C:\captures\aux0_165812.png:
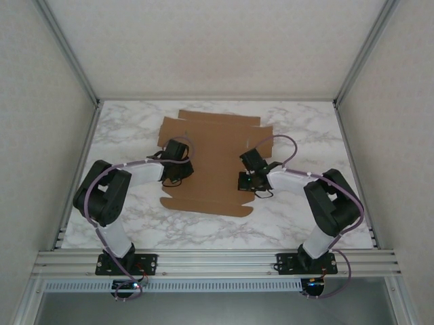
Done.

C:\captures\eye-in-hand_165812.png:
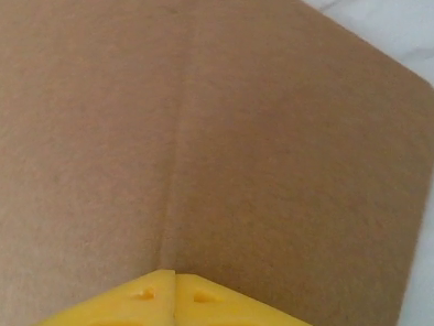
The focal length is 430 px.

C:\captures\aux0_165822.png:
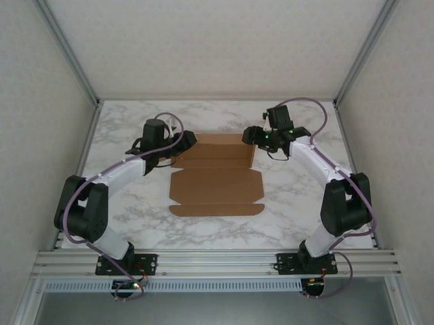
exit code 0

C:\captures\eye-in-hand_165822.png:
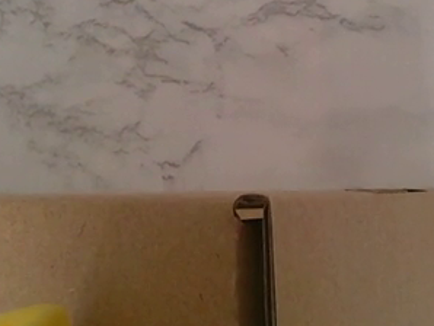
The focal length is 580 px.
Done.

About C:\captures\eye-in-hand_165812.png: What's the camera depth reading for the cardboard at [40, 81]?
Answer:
about 9.3 cm
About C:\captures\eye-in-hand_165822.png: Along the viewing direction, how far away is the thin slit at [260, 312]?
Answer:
about 8.9 cm
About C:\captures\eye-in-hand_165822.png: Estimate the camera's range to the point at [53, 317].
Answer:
about 9.1 cm
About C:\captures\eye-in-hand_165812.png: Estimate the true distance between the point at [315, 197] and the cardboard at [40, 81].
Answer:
about 6.5 cm
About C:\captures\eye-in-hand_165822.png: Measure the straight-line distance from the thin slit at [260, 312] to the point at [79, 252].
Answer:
about 3.4 cm
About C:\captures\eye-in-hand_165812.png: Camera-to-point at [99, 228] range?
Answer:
about 9.8 cm
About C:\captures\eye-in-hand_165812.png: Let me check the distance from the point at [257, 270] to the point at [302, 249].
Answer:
about 1.0 cm
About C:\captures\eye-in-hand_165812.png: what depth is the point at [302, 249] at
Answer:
about 9.2 cm
